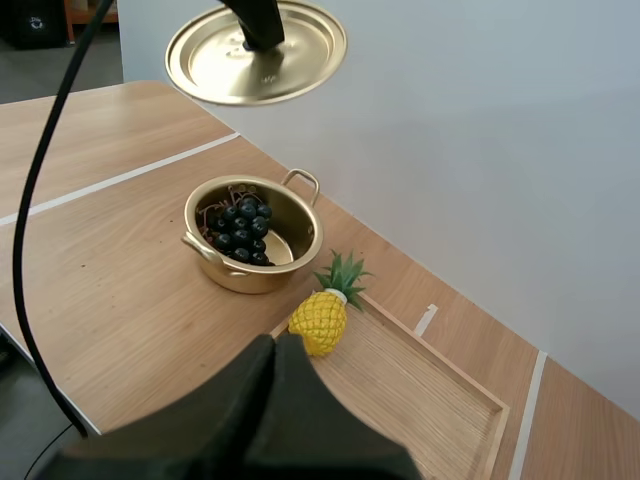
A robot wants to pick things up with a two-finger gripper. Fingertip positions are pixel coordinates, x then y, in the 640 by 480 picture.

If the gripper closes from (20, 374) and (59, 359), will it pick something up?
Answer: Yes

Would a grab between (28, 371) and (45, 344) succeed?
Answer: No

